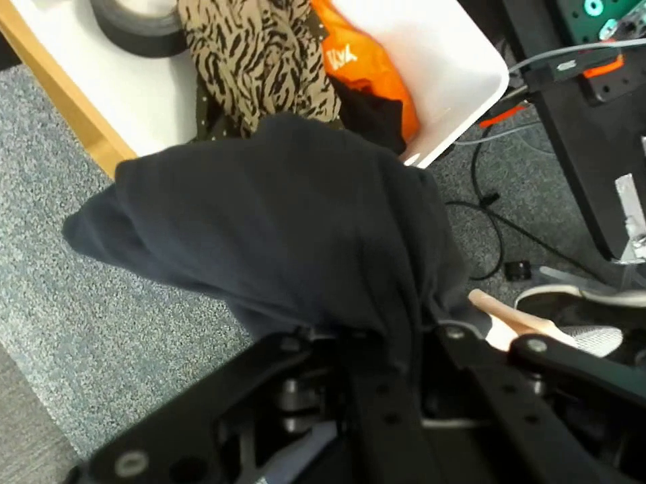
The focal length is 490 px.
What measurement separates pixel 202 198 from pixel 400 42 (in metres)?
0.448

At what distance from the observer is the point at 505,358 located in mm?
122

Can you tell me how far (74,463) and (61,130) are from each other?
79.6 centimetres

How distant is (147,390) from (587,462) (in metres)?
1.236

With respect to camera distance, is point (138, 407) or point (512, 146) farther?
point (512, 146)

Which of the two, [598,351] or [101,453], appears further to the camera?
[598,351]

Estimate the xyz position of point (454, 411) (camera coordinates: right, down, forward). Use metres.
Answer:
(0.030, 0.039, 0.116)

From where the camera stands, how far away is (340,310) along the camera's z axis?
12.5 cm

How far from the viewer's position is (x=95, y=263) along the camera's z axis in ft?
3.794

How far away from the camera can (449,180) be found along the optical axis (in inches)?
57.09

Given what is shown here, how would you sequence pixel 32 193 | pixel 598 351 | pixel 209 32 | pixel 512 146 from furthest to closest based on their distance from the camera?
pixel 512 146, pixel 32 193, pixel 598 351, pixel 209 32

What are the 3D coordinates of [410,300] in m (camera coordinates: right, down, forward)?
(0.022, 0.015, 0.128)

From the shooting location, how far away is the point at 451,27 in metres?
0.462

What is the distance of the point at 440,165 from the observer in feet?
4.746

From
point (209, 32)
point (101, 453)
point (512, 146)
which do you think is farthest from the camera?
point (512, 146)

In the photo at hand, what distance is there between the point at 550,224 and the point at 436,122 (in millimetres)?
1142

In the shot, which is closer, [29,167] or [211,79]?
[211,79]

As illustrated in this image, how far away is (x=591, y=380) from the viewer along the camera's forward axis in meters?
0.112

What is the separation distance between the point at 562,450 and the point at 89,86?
533 millimetres

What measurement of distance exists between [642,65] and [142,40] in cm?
49.3

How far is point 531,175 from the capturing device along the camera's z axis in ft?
4.988

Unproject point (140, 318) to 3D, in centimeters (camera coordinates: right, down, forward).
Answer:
(-44.7, 18.8, 117.7)

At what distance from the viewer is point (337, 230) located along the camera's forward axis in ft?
0.422
